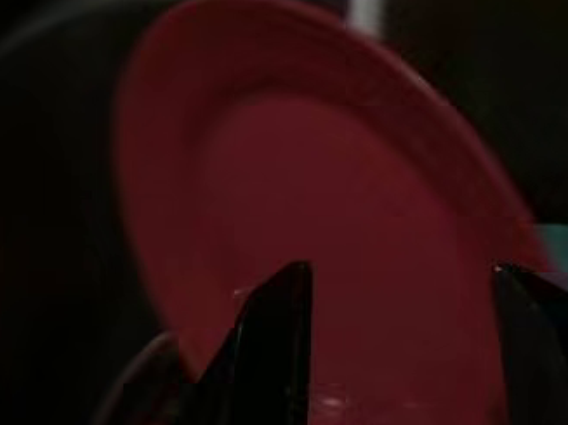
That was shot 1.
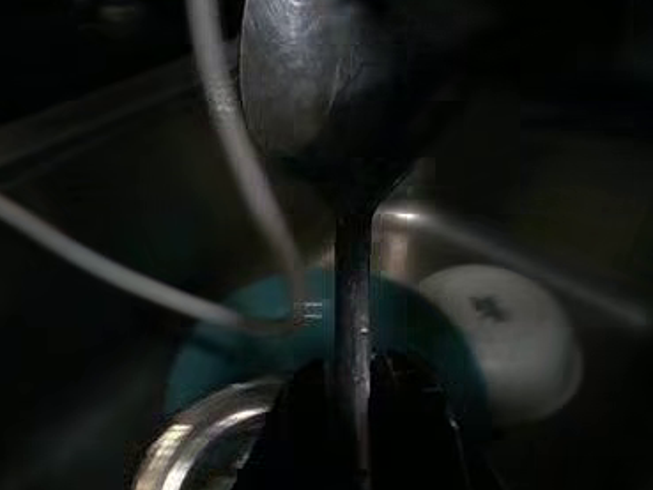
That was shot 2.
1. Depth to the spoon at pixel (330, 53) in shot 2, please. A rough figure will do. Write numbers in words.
One hundred nineteen millimetres
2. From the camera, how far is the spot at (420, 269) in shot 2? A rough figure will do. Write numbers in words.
Five hundred ninety-five millimetres
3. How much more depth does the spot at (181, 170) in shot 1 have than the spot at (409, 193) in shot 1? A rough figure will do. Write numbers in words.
Ninety-six millimetres
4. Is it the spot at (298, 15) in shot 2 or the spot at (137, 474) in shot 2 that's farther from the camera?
The spot at (137, 474) in shot 2
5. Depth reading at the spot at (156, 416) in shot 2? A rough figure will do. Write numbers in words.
Four hundred seventy-three millimetres
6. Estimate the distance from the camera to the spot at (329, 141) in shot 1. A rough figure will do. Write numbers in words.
Two hundred twenty-four millimetres
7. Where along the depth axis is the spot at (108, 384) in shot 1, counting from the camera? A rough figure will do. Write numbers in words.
Three hundred fifty-four millimetres
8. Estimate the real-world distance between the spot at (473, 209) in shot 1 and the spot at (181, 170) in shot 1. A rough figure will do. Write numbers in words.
One hundred fifty-six millimetres
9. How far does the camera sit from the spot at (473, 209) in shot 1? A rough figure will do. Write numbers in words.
One hundred seventy-six millimetres
